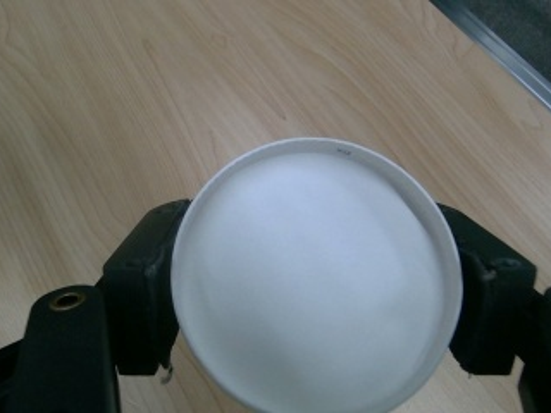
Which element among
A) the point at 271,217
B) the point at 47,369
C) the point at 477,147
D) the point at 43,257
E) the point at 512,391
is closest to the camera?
the point at 47,369

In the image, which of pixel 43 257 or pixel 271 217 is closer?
pixel 271 217

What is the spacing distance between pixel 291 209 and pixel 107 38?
34.2cm

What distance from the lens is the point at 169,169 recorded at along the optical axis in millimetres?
294

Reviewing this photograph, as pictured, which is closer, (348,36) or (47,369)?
(47,369)

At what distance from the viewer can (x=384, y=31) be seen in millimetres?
343

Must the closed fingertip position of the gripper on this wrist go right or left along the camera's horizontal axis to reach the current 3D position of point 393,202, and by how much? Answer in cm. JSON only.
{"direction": "right", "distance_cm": 1.8}

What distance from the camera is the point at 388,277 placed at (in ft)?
0.245

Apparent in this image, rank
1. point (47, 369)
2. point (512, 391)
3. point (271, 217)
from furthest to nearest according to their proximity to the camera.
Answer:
point (512, 391) → point (271, 217) → point (47, 369)

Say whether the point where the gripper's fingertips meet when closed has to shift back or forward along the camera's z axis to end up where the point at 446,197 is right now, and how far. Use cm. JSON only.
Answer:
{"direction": "forward", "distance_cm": 17.5}

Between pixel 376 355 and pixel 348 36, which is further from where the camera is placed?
pixel 348 36

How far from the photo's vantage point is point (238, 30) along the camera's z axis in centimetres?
34.3

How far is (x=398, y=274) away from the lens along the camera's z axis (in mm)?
75

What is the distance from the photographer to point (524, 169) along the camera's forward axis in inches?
11.67

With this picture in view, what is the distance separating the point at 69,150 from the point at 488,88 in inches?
13.96

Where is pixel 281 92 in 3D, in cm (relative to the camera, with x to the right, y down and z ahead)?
(0.5, -9.8, 32.0)

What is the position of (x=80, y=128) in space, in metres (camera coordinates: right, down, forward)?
(-0.162, -0.065, 0.306)

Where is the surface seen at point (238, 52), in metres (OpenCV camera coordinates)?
(-0.033, -0.138, 0.334)

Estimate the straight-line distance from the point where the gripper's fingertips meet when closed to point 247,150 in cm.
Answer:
19.7

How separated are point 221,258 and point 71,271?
237 millimetres

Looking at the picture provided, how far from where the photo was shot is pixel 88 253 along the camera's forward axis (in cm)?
27.1

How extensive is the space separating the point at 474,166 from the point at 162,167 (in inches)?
9.69

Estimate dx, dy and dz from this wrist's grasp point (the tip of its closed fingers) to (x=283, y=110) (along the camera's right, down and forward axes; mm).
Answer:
(0, -86, 201)

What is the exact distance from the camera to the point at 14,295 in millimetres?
260

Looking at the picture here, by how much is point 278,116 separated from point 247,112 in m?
0.026

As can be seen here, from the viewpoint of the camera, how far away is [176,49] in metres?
0.335

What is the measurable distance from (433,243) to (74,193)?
0.282 metres
